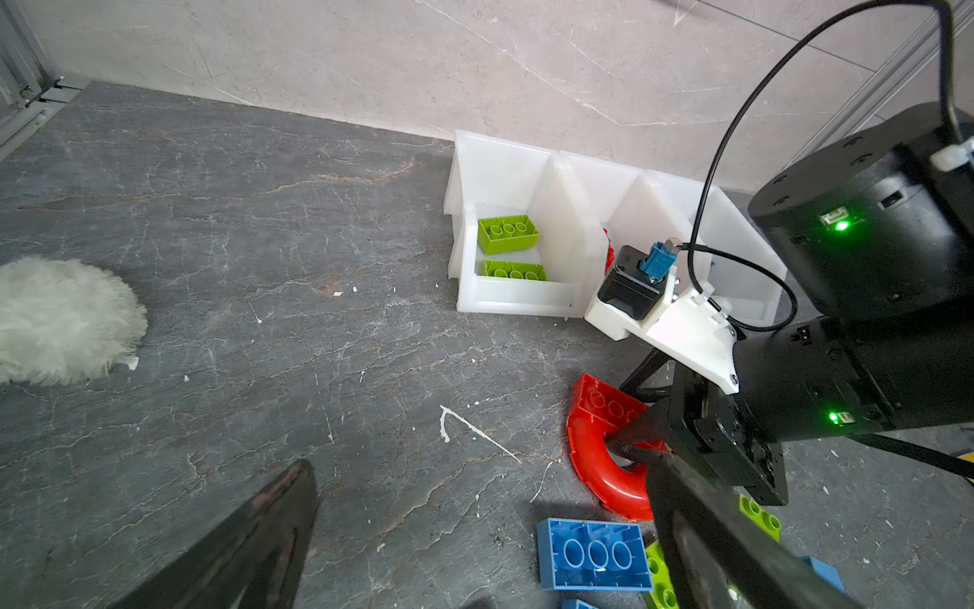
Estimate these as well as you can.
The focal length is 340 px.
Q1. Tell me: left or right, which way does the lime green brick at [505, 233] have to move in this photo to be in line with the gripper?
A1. Left.

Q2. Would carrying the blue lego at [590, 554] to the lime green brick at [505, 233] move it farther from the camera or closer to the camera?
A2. Farther.

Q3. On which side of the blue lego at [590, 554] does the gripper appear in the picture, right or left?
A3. Left.

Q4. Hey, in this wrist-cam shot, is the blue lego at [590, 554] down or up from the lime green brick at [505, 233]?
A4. Down.

